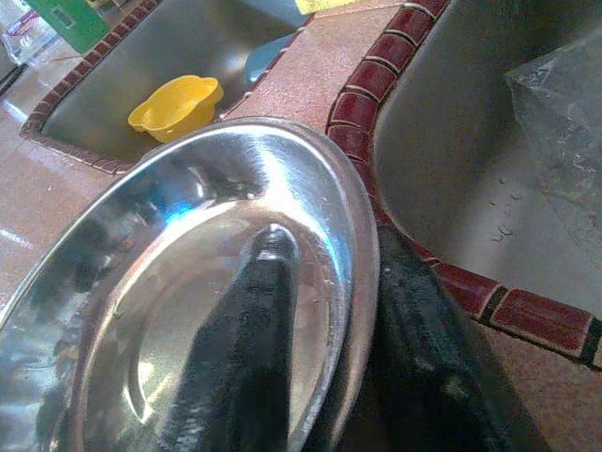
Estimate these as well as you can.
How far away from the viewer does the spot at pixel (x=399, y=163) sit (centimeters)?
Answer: 18.3cm, roughly.
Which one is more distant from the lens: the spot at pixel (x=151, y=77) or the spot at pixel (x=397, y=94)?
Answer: the spot at pixel (x=151, y=77)
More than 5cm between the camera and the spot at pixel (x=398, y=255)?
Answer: yes
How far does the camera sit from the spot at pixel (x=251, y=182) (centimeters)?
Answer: 15.7cm.
